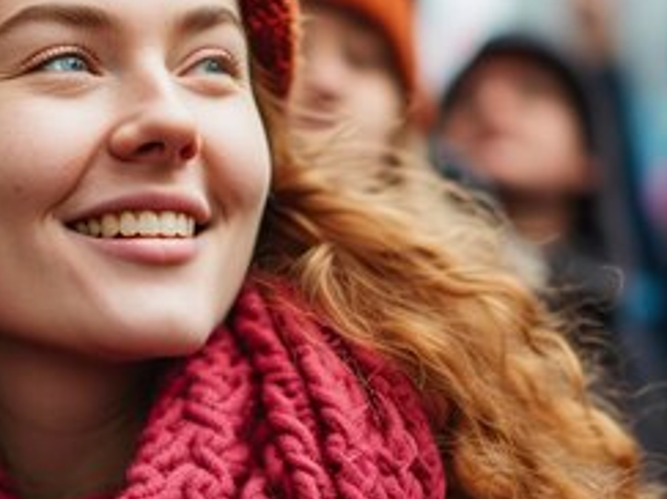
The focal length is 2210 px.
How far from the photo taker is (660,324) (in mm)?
6539

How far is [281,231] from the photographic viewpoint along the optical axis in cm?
276

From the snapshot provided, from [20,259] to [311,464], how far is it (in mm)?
425

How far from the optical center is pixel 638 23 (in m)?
19.2

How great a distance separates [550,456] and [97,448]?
1.75 ft

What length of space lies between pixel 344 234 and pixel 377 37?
1431 millimetres

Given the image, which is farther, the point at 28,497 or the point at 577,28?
the point at 577,28

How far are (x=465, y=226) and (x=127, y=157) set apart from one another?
59cm

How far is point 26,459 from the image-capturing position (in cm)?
263

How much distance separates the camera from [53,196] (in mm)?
2443

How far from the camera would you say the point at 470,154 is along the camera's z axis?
4769 mm

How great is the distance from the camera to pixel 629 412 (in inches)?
152

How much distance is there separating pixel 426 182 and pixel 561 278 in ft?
3.34

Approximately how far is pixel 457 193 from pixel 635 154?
9.21 feet

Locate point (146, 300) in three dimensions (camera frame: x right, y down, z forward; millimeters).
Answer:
(-206, 56, 2426)

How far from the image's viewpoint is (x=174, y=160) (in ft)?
8.05

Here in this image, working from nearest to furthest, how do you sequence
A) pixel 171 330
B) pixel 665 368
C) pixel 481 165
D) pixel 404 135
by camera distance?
1. pixel 171 330
2. pixel 404 135
3. pixel 481 165
4. pixel 665 368

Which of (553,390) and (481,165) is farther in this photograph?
(481,165)

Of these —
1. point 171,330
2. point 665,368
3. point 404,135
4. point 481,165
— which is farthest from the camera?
point 665,368

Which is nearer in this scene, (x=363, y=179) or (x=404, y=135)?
(x=363, y=179)

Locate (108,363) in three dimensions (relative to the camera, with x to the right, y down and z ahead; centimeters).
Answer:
(-26, 13, 257)

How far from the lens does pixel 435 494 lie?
2.40 metres

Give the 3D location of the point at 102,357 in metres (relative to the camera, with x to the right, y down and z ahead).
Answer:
(-0.26, 0.12, 2.52)
